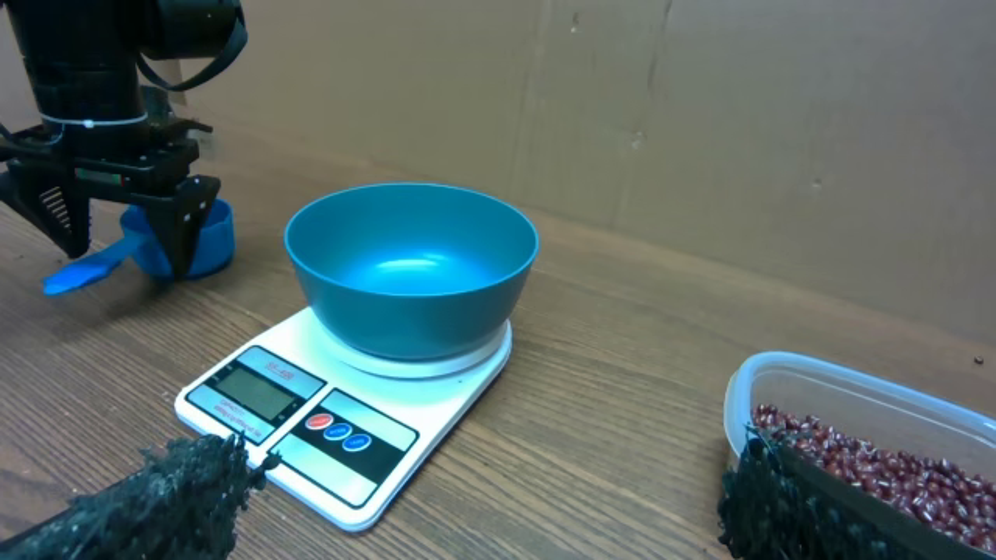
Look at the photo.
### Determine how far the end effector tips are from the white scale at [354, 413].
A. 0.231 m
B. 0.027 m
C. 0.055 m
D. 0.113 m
A

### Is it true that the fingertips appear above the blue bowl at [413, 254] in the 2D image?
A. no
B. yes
A

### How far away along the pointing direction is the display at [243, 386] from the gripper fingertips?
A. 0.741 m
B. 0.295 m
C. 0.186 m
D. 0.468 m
C

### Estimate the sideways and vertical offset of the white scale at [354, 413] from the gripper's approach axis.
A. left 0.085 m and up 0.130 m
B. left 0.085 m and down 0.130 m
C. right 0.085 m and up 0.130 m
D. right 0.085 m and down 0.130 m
B

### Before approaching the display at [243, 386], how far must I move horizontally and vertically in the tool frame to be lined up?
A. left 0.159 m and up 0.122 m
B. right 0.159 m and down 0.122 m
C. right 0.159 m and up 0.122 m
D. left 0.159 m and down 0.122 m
D

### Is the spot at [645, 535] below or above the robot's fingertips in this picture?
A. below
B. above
A

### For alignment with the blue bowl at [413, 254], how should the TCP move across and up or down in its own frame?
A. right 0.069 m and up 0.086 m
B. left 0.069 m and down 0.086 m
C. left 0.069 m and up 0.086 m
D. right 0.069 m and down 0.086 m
B

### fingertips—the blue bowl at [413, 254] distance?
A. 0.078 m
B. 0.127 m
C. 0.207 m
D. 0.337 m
D

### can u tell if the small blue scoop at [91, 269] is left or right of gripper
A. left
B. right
A

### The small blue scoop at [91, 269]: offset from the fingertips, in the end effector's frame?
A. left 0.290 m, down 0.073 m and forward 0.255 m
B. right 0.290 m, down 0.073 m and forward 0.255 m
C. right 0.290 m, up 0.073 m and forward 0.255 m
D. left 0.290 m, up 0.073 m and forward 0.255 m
A

